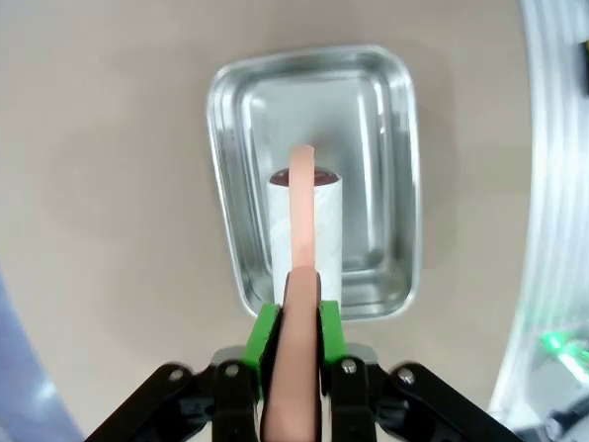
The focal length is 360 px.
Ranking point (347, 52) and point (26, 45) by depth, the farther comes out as point (26, 45).
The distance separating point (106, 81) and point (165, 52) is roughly 6.2 cm.
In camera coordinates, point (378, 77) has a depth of 24.3 cm.
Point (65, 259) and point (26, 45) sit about 23.0 cm from each other.
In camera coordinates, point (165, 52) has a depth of 25.6 cm.
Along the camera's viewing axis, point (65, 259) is 32.5 cm out.
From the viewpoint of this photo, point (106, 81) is 26.6 cm away.
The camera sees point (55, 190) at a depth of 30.2 cm.
